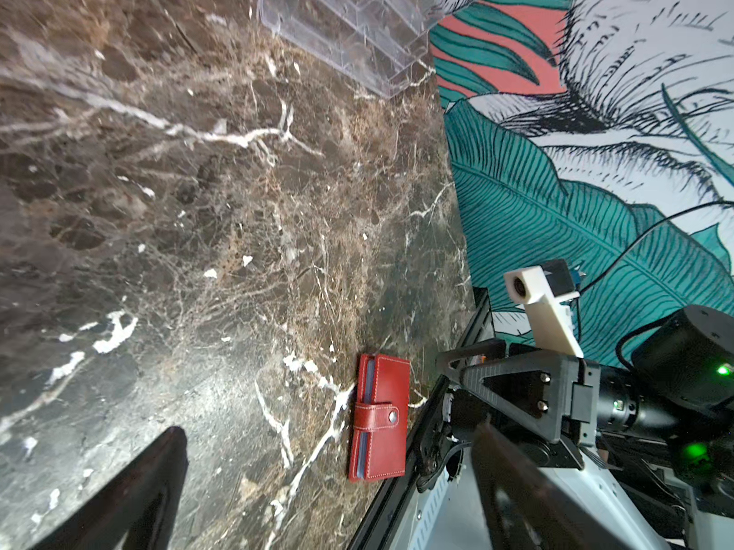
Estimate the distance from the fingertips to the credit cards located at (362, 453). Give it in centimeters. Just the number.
22

